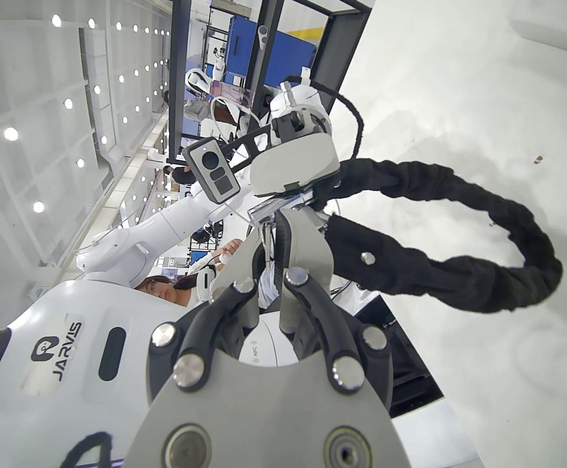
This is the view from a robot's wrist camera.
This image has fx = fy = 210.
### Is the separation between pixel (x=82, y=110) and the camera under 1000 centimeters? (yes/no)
Yes

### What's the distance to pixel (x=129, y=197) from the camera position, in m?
5.893

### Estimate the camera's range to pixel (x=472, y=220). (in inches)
10.6

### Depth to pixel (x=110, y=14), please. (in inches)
169.5

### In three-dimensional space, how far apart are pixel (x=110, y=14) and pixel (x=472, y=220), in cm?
753.1

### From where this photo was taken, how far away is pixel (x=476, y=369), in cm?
24.7

